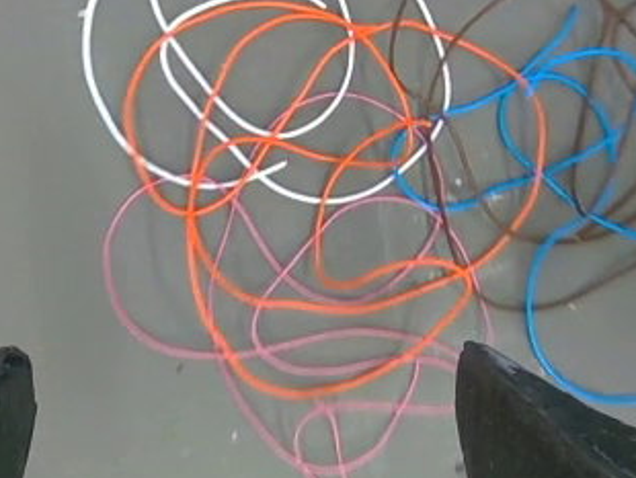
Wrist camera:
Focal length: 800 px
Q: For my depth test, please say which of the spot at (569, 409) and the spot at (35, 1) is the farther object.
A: The spot at (35, 1)
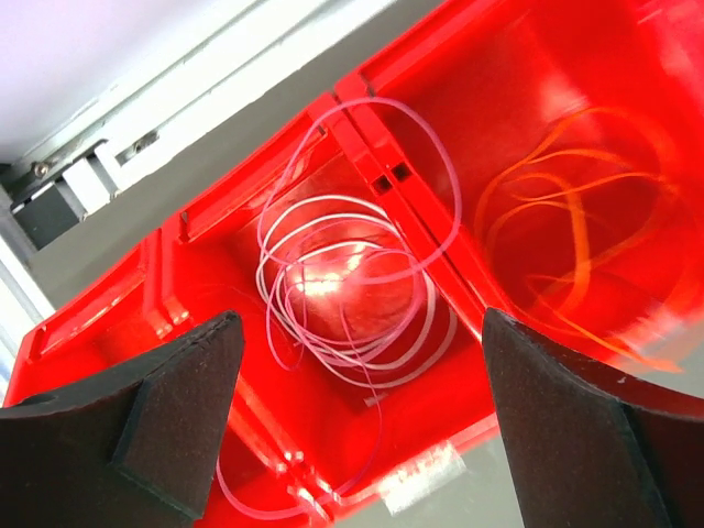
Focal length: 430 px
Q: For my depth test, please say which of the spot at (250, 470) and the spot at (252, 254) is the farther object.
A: The spot at (252, 254)
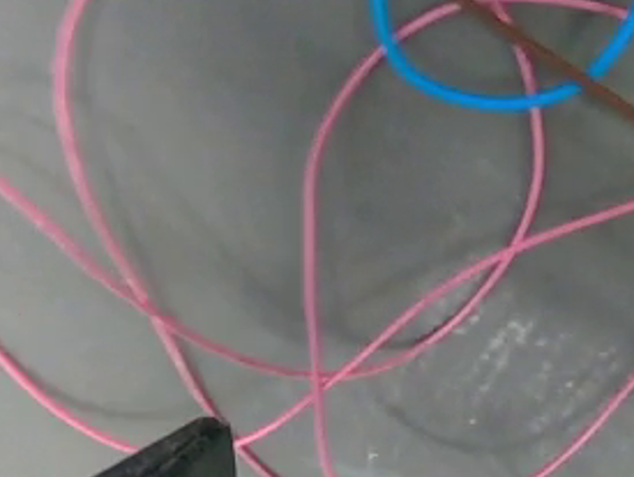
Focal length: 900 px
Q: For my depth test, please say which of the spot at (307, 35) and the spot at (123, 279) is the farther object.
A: The spot at (123, 279)
